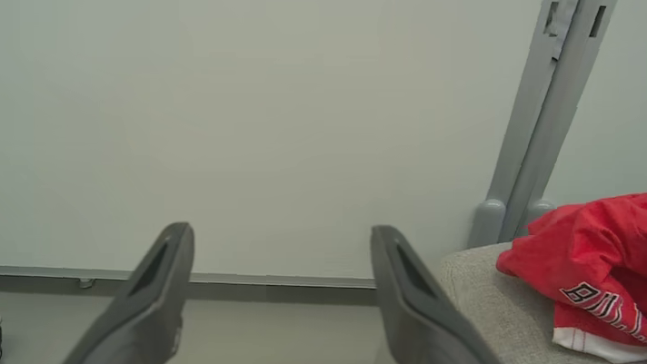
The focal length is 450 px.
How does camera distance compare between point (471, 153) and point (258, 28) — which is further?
point (471, 153)

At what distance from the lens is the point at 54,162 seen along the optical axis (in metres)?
0.61

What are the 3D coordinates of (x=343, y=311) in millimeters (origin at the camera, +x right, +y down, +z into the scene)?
(35, 228, 783)

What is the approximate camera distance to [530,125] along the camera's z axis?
0.64m

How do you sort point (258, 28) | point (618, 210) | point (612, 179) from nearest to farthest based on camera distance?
point (618, 210), point (258, 28), point (612, 179)

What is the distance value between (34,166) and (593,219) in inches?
26.45

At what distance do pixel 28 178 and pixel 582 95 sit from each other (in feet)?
2.56

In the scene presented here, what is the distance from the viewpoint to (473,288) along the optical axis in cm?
36.5

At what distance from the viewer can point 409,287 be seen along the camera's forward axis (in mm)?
90

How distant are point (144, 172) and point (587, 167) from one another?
62.7 centimetres

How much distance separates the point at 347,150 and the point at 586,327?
39.2cm

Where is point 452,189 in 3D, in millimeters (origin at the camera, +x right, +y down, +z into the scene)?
(184, 12, 670)

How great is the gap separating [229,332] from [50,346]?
0.29 metres

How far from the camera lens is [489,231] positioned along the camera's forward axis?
69.0 centimetres

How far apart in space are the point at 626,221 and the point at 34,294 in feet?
2.87

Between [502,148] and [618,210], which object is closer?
[618,210]

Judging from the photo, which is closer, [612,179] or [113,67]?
[113,67]

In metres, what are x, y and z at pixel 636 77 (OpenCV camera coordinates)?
(0.389, -0.130, 0.605)

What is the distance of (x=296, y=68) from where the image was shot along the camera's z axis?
573 mm

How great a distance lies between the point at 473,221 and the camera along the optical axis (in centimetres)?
69.8

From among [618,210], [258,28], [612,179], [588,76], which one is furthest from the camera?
[612,179]

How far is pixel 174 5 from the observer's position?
1.719 ft

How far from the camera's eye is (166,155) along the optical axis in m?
0.62
